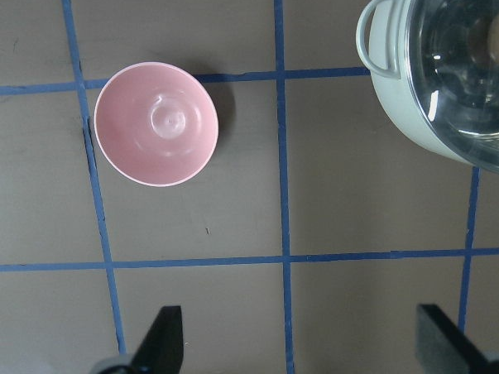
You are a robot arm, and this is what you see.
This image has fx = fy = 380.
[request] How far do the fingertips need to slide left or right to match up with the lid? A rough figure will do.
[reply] right: 19 centimeters
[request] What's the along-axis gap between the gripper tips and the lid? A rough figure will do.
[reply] about 24 centimeters
